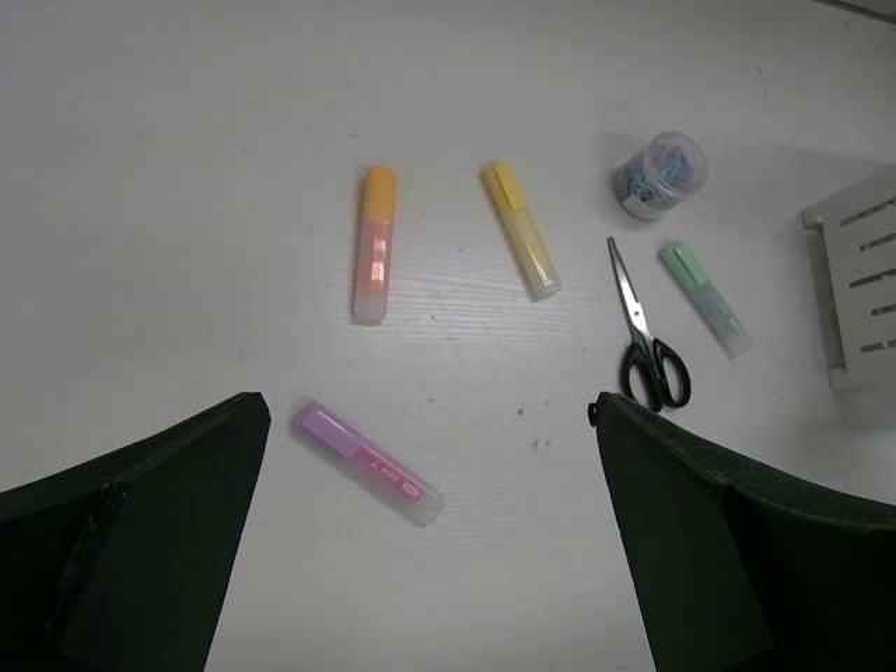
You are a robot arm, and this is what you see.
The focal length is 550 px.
The side of the image the black-handled scissors must move toward to reach the yellow highlighter at <499, 175> is the left.
For the green highlighter at <679, 258> to get to the yellow highlighter at <499, 175>, it must be dragged across the image to the left.
Left/right direction to push the green highlighter at <679, 258> to the purple highlighter at <409, 493>: left.
The horizontal direction the orange highlighter at <381, 185> must move in the image to reach the black-handled scissors is right.
The answer for where the green highlighter at <679, 258> is vertically in the image relative to the purple highlighter at <409, 493> is up.
In image terms, the vertical direction the purple highlighter at <409, 493> must move to reach the yellow highlighter at <499, 175> is up.
